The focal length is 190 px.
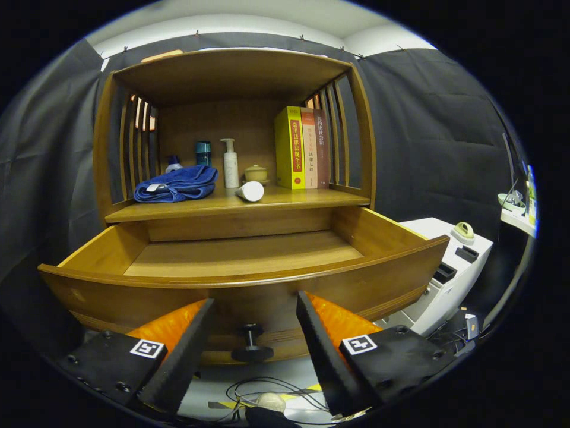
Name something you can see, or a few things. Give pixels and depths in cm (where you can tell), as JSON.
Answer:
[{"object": "white pump bottle", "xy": [230, 162], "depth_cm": 60.4}, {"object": "teal bottle", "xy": [203, 153], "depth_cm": 56.1}, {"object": "countertop", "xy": [296, 199], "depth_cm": 39.5}, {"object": "wooden drawer", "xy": [249, 258], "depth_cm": 38.2}, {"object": "small lidded jar", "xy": [256, 173], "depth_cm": 59.4}, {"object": "white machine", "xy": [457, 263]}]

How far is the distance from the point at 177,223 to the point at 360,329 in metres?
0.46

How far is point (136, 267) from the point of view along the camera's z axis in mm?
302

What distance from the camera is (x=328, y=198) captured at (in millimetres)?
404

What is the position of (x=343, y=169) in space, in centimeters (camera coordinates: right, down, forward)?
(15.9, -13.5, 49.5)

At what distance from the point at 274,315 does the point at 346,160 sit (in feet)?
1.50

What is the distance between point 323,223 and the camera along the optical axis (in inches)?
20.85

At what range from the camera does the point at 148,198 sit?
1.240 ft

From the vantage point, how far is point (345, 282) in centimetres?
15.6

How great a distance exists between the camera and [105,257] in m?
0.22

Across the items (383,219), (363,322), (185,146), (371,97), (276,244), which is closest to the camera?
(363,322)

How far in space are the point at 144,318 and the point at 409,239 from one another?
14.27 inches

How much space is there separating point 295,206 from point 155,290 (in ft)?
0.93

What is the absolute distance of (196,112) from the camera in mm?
559

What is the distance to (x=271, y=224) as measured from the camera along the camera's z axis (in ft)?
1.61

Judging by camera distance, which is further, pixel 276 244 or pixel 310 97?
pixel 310 97

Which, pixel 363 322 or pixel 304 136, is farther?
pixel 304 136

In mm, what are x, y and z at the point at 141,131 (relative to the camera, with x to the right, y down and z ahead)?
(-398, -284, 397)
